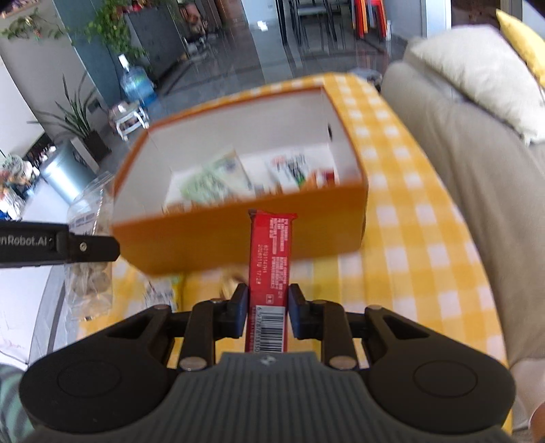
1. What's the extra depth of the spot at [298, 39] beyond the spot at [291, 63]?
around 458 mm
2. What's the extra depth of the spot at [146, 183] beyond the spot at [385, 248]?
around 89 mm
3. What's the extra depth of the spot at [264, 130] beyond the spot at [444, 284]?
around 151 mm
